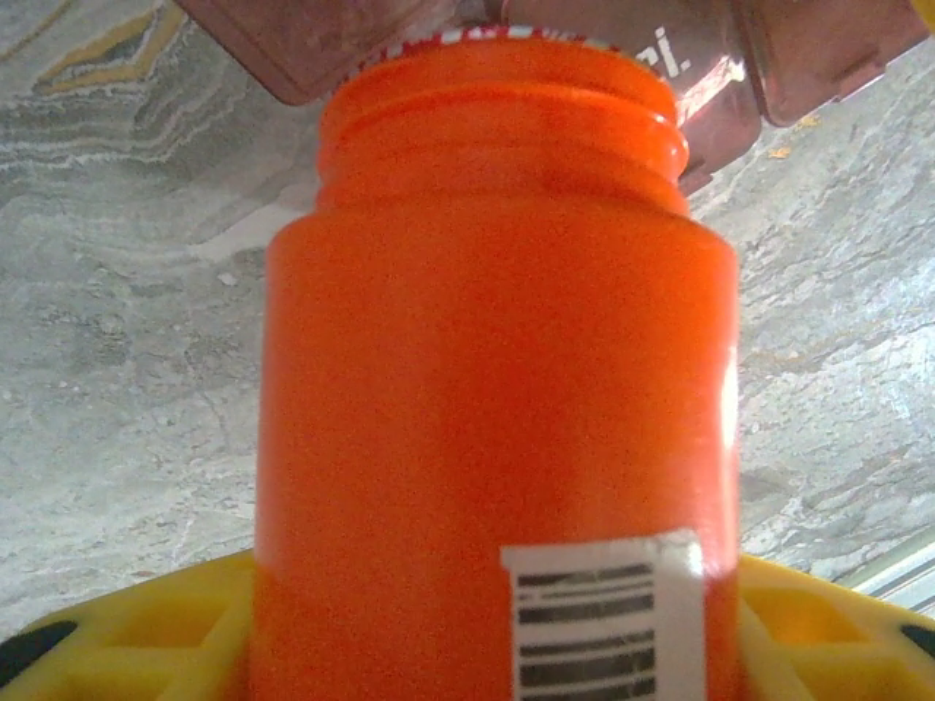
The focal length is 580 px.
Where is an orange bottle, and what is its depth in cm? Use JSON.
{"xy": [498, 488], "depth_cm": 5.1}
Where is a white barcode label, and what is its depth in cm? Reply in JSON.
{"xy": [608, 614], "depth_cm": 5.1}
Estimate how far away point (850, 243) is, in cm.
12.9
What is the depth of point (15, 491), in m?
0.125
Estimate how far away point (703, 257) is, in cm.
6.0
